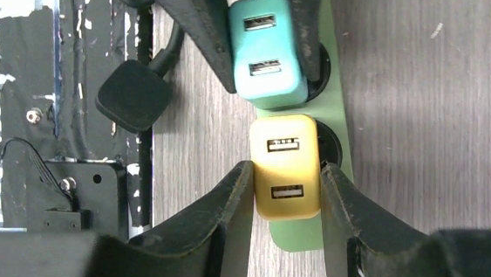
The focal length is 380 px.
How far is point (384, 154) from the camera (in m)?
0.22
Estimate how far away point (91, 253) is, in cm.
3.6
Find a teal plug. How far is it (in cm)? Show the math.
Location: (269, 76)
Edges: (234, 58), (293, 48)
Span in the image = sqrt((293 - 234)**2 + (58 - 48)**2) = 60 px
True span ~ 2.3 cm
Depth = focal length * true span / span in the image = 380 * 2.3 / 60 = 14.6 cm
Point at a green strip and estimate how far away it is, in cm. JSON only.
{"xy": [296, 233], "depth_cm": 18.8}
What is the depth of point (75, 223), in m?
0.24
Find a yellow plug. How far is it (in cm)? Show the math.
Location: (283, 138)
Edges: (281, 116), (290, 218)
Span in the image = sqrt((290 - 281)**2 + (218 - 116)**2) = 102 px
True span ~ 3.9 cm
Depth = focal length * true span / span in the image = 380 * 3.9 / 102 = 14.5 cm
